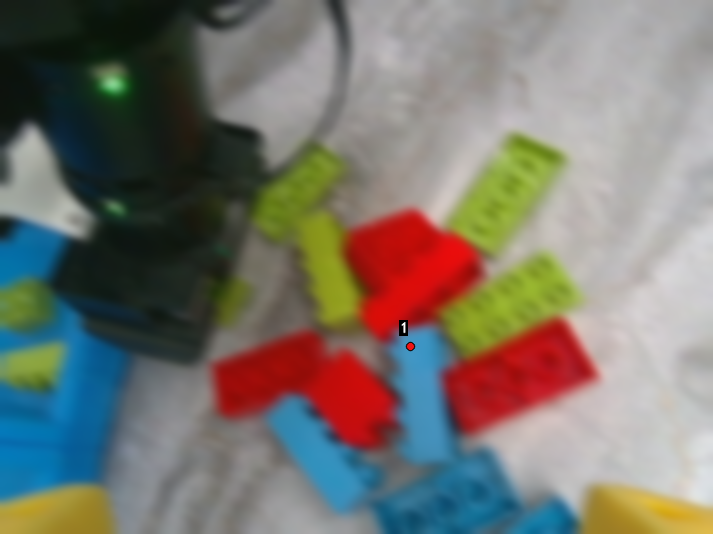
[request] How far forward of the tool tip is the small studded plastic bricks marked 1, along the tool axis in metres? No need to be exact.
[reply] 0.15
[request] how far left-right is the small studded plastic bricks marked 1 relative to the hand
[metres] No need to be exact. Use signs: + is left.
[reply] -0.03
